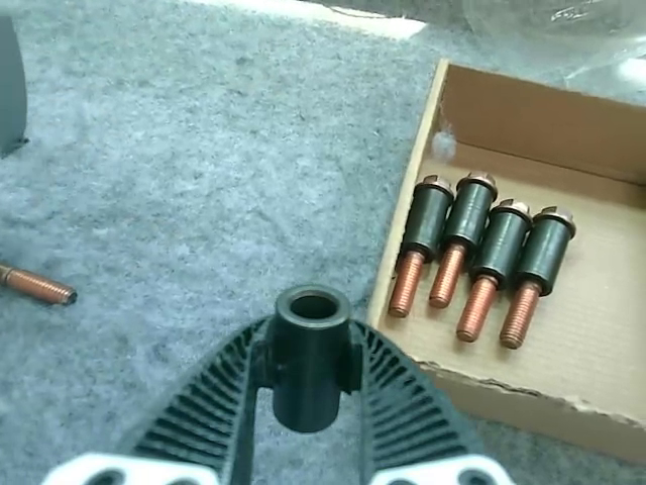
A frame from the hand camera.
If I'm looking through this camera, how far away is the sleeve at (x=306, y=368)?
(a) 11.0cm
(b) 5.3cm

(a) 11.0cm

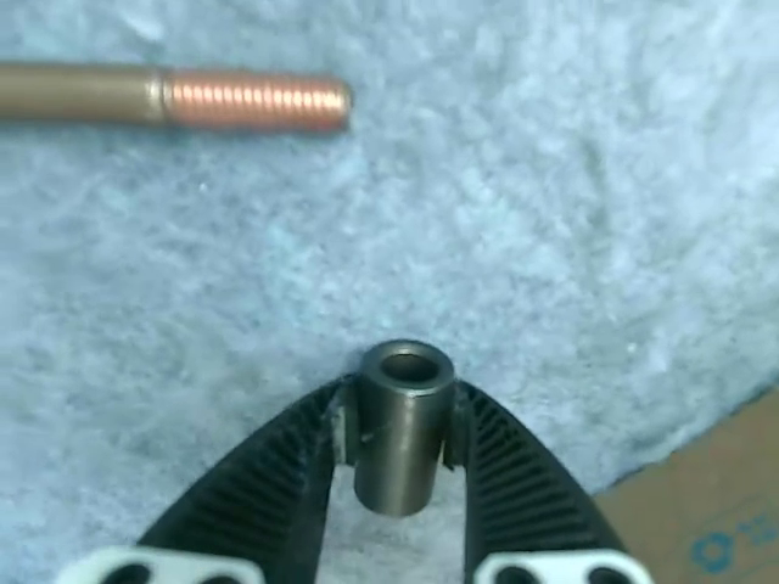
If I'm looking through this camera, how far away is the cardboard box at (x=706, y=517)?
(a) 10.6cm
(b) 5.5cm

(a) 10.6cm

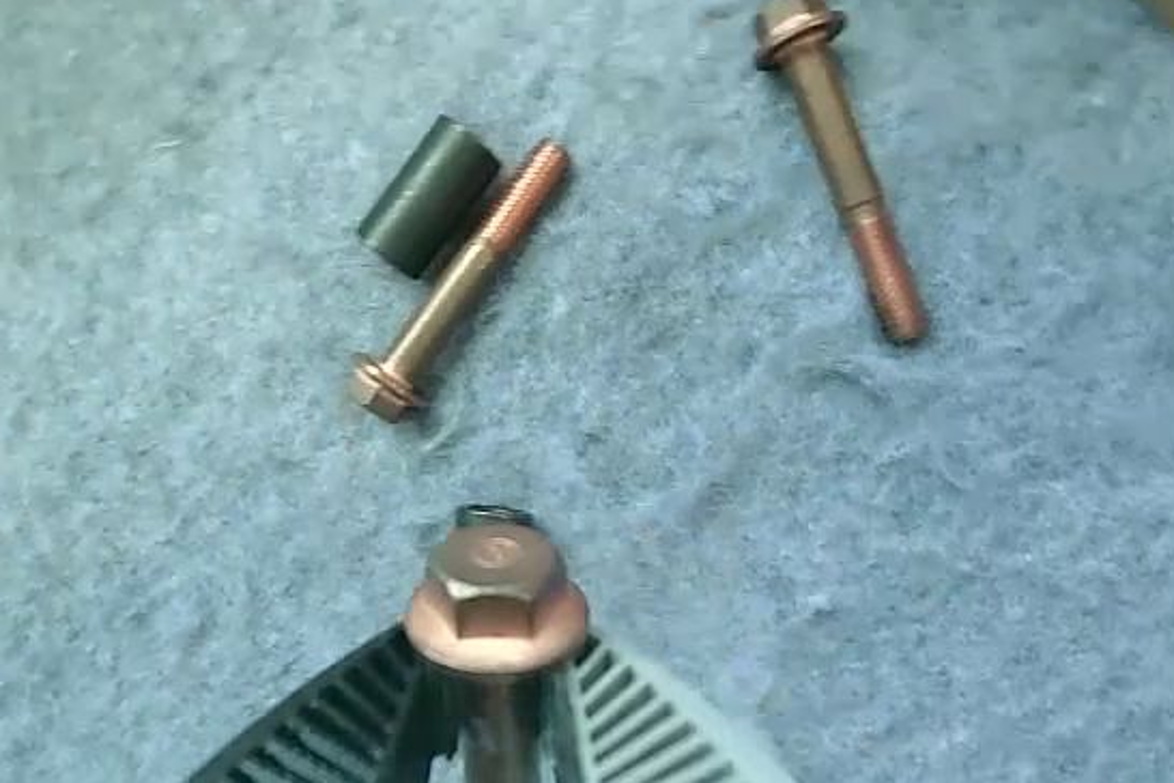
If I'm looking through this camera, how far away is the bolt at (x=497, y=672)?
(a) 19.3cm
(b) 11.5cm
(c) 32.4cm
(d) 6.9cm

(b) 11.5cm

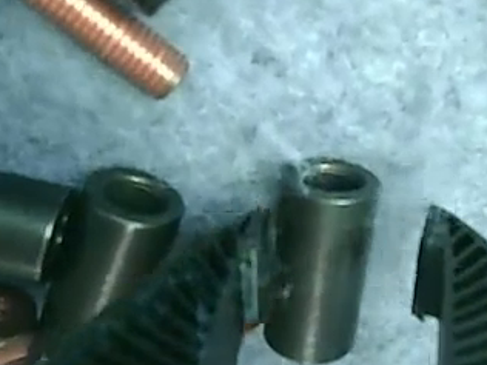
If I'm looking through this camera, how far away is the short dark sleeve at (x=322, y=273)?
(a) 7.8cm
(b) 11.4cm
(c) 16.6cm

(b) 11.4cm

